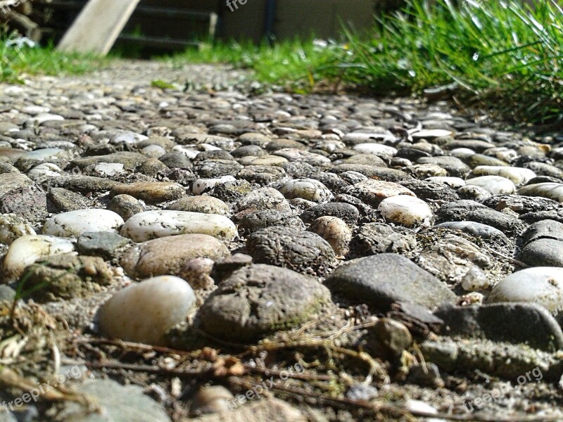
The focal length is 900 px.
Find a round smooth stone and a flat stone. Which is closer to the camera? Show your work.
Round smooth stone: at (177, 225), depth ~ 51.5 cm
Flat stone: at (388, 283), depth ~ 45.1 cm
Compare the depths: 45.1 < 51.5
Answer: flat stone
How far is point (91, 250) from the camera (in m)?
0.48
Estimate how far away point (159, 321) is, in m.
0.42
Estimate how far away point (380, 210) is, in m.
0.57
